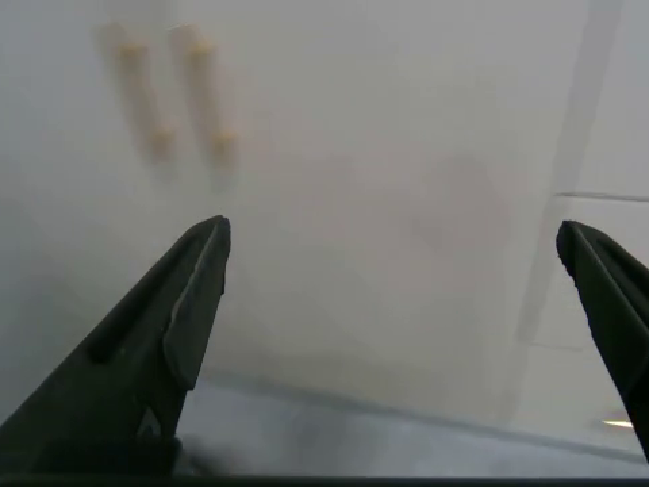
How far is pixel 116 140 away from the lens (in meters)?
0.522

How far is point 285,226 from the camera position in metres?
0.535

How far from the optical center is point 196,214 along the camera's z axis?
56.4cm

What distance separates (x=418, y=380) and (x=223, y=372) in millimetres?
410

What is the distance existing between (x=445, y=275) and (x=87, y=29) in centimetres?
44.4

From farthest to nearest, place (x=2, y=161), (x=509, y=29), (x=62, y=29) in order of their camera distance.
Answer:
1. (x=2, y=161)
2. (x=62, y=29)
3. (x=509, y=29)

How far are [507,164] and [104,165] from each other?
461mm

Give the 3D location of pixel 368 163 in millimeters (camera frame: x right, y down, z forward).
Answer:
(45, -80, 441)

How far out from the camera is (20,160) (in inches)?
23.47

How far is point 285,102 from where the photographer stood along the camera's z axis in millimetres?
425

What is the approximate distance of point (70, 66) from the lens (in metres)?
0.473

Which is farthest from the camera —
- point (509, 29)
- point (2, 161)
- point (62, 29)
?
point (2, 161)

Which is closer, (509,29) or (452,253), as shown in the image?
(509,29)

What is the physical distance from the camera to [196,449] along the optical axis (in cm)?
81.2

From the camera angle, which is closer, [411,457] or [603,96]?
[603,96]

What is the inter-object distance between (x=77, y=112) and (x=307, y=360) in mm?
481

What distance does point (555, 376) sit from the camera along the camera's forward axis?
22.31 inches

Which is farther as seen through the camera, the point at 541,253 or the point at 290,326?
the point at 290,326

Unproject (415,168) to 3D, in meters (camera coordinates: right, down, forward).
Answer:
(0.090, -0.074, 0.429)

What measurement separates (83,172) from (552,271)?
57.1 centimetres

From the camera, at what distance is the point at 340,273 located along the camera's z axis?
561mm

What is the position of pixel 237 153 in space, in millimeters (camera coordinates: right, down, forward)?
(-92, -96, 483)

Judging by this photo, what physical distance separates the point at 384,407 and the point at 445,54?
0.625 metres
